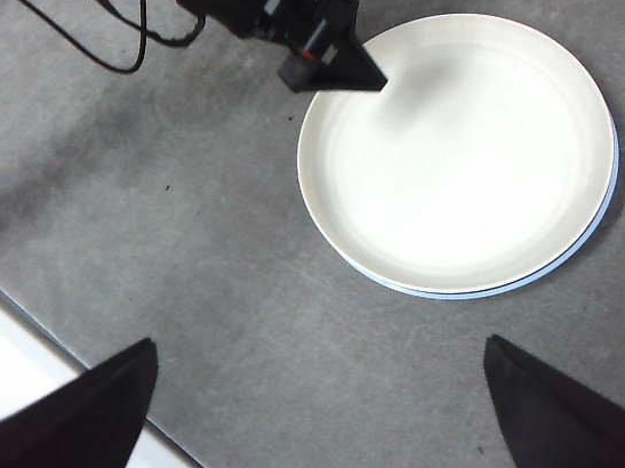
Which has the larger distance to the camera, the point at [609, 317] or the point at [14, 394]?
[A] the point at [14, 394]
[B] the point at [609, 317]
A
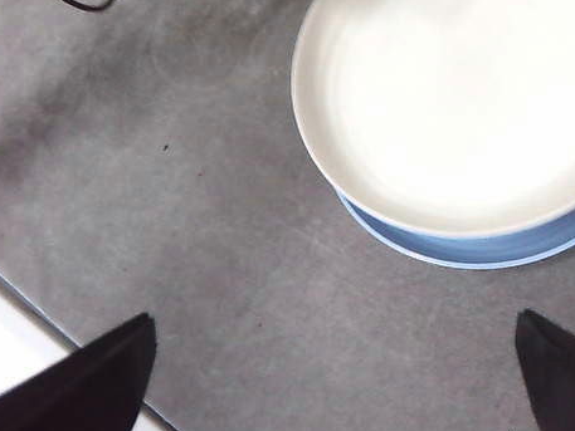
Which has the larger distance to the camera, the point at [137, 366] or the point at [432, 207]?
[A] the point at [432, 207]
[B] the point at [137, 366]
A
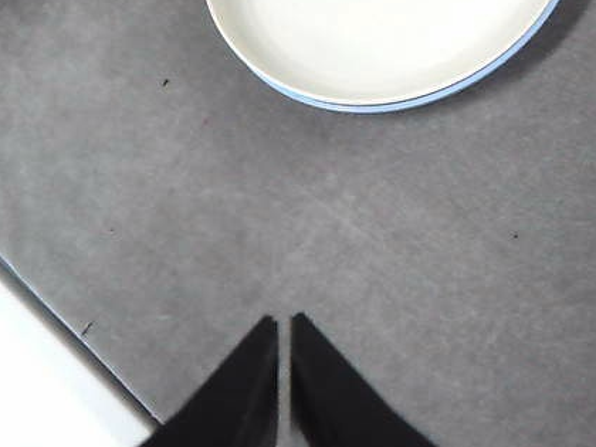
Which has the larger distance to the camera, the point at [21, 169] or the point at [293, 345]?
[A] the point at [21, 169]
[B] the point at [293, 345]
A
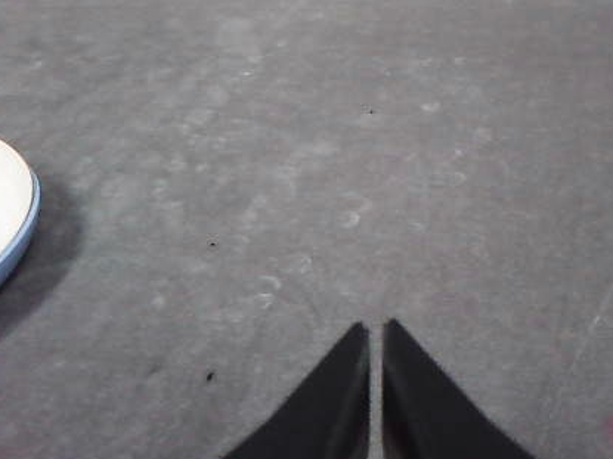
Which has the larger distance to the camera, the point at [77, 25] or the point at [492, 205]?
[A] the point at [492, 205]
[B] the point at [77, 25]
B
